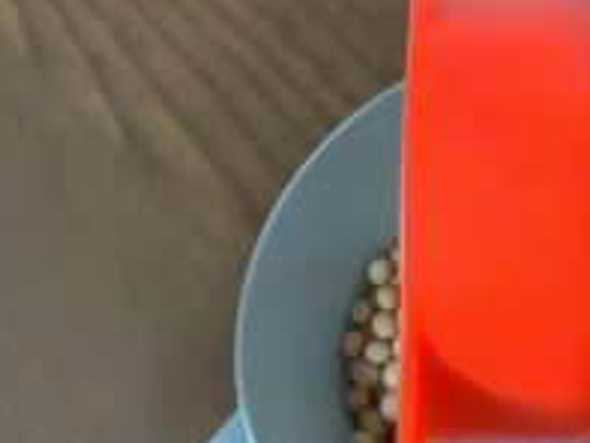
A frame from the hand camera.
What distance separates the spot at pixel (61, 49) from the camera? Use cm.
Looks like 39.7 centimetres.

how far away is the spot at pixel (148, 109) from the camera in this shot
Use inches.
Roughly 14.3 inches from the viewpoint.

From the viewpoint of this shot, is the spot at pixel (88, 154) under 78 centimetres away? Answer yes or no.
yes

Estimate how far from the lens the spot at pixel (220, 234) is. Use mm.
About 328 millimetres.

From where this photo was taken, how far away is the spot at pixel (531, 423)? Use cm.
Roughly 9.2 centimetres from the viewpoint.

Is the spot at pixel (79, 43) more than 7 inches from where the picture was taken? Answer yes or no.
yes

